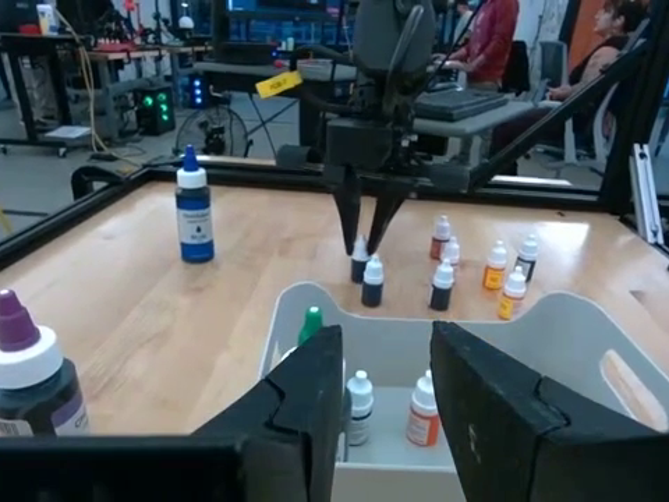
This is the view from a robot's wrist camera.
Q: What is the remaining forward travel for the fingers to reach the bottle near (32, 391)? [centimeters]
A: 6 centimeters
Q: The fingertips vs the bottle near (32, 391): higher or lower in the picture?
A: higher
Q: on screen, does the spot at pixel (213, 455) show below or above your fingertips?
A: below
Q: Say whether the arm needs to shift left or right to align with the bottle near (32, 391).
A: left
